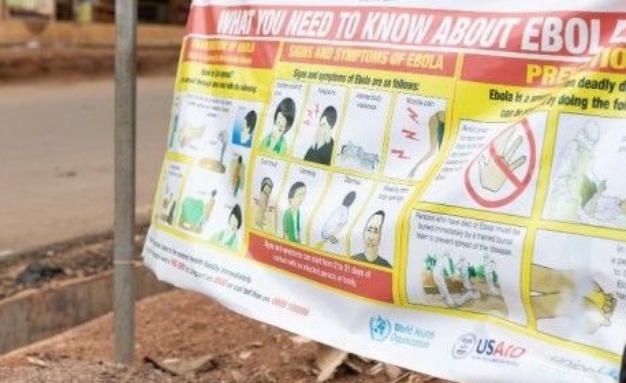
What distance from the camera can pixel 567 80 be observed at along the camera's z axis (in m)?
2.63

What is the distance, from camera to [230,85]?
138 inches

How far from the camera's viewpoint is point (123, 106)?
12.4 feet

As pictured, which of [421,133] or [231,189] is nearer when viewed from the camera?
[421,133]

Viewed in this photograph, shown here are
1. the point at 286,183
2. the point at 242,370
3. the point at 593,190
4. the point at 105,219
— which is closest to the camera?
the point at 593,190

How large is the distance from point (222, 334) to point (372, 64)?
6.99 ft

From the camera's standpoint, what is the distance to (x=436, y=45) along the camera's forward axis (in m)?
2.88

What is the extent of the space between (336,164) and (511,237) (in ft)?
2.07

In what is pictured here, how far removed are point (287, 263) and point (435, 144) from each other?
2.16ft

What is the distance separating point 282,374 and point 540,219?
1871 mm

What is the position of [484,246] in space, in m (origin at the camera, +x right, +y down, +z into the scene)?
(0.43, 0.14, 2.73)

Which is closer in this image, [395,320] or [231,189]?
[395,320]

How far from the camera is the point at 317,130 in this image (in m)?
3.18

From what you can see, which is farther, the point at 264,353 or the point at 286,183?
the point at 264,353

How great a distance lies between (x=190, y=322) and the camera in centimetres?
504

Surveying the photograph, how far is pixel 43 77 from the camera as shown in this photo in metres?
18.5

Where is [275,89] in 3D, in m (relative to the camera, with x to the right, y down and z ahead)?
(-0.12, -0.32, 3.33)

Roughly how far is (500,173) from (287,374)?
1.81 meters

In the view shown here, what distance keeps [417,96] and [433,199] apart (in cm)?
29

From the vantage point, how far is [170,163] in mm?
3759

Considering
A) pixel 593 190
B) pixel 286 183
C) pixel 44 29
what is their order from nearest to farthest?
pixel 593 190
pixel 286 183
pixel 44 29

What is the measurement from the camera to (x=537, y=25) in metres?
2.72

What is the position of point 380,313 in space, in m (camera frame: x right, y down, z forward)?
(0.18, 0.34, 2.97)
